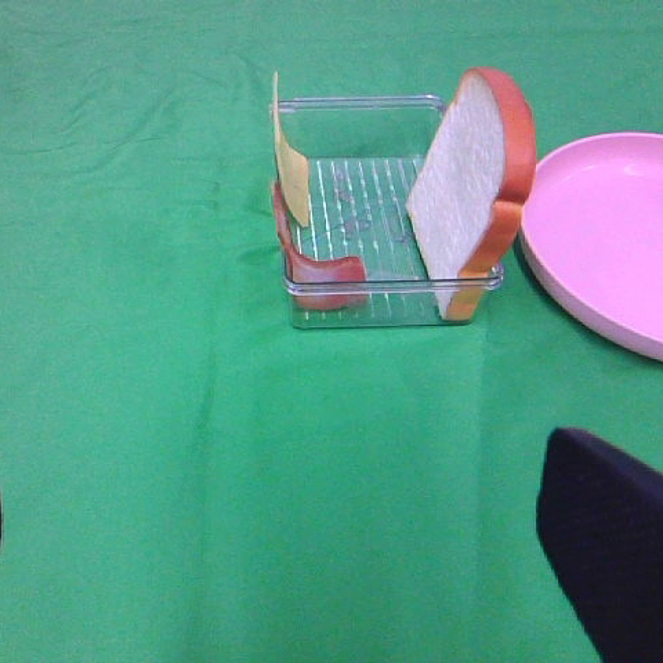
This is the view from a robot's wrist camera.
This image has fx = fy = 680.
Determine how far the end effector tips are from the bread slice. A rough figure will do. 0.32 meters
